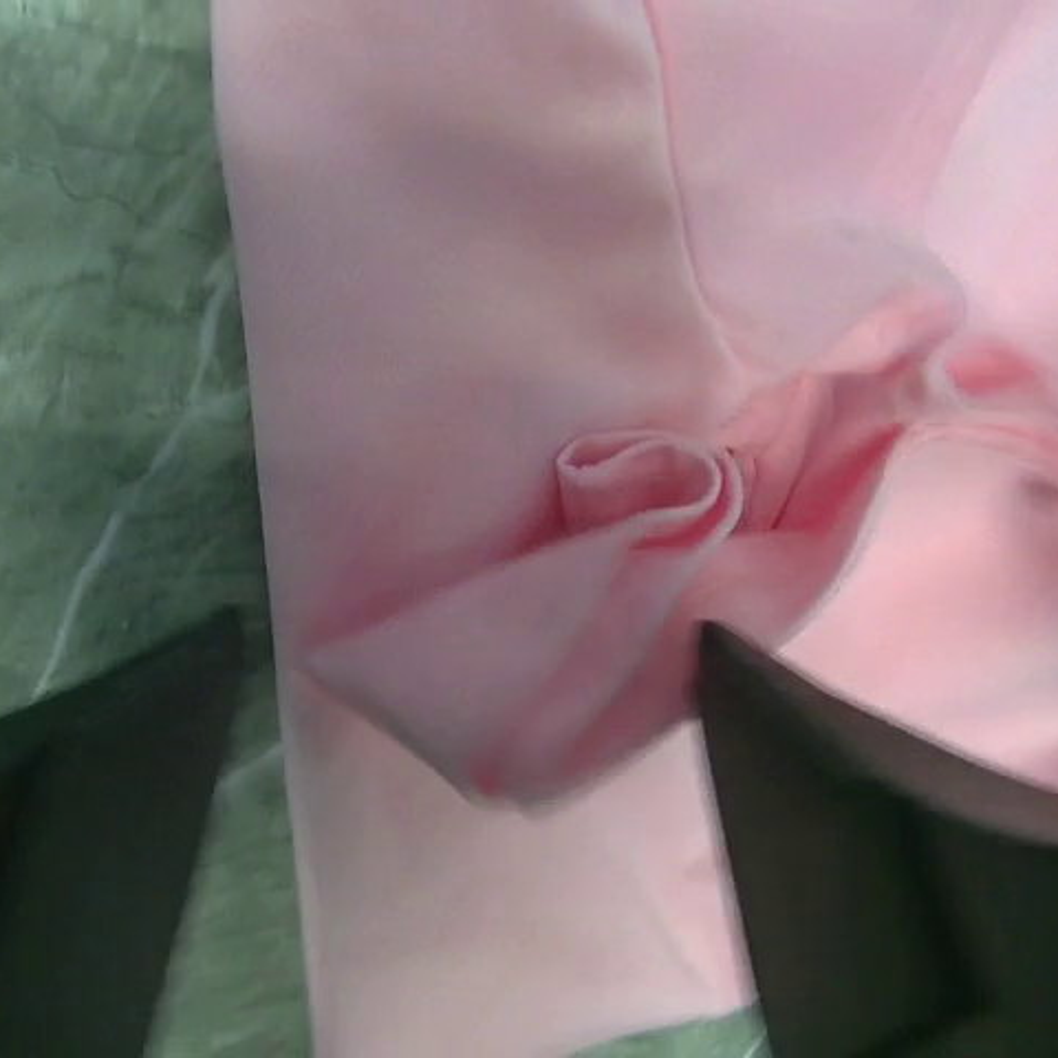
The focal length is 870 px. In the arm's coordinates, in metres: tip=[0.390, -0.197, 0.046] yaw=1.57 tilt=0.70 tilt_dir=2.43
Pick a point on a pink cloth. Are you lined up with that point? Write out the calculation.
Pink cloth: pixel (668, 314)
Where the gripper would land if lowered vertically: (450, 620)
Gap right in the picture ≈ 0.046 m
Gap up in the picture ≈ 0.051 m
Picture right, in the arm's axes = (cos(yaw), sin(yaw)) = (cos(1.57), sin(1.57)) = (0.001, 1.000)
Picture up, in the arm's axes = (-sin(yaw), cos(yaw)) = (-1.000, 0.001)
Move = gap right × picture right + gap up × picture up = 0.046 × (0.001, 1.000) + 0.051 × (-1.000, 0.001) = (-0.051, 0.046) m
New position = tip + move = (0.390, -0.197) + (-0.051, 0.046) = (0.339, -0.151) m
Length of the move = √((-0.051)² + 0.046²) = 0.069 m
Lined up (within 0.02 m)? 0.069 ≥ 0.02, so no
